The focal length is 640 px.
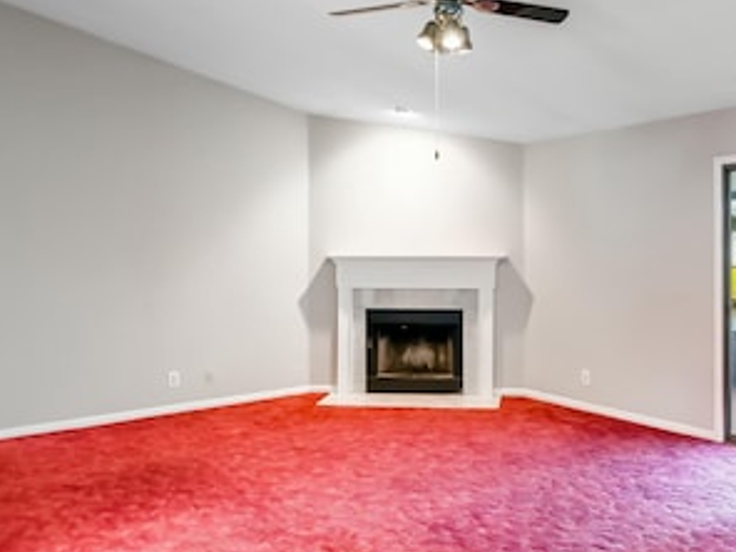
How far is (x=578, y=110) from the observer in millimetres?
4955

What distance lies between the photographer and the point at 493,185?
6.28 meters

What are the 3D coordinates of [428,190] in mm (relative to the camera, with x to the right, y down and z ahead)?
(655, -872, 6373)

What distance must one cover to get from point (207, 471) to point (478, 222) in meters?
3.35

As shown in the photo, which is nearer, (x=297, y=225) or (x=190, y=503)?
(x=190, y=503)

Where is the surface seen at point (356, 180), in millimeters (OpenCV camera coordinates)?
(-57, -974, 6486)

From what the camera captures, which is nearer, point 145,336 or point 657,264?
point 657,264

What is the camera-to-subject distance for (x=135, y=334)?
5854mm

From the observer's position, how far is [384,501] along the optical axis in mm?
3731

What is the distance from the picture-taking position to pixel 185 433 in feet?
17.5

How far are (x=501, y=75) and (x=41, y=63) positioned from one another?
3.61 meters

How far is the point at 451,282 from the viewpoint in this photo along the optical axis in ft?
20.2

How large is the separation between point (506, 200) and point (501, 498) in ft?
11.0

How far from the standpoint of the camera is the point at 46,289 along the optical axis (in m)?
5.51

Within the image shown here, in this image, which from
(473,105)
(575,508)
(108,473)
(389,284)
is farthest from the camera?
(389,284)

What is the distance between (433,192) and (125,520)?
12.8 feet

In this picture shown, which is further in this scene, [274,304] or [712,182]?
[274,304]

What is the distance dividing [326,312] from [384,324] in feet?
2.01

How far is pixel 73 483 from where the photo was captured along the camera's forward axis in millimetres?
4308

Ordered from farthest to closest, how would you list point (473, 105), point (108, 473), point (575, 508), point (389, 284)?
point (389, 284) → point (473, 105) → point (108, 473) → point (575, 508)

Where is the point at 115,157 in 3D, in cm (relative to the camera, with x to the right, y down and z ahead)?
(-203, -101, 574)

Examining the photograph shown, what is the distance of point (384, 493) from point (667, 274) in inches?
110

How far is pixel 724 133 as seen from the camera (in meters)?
4.38
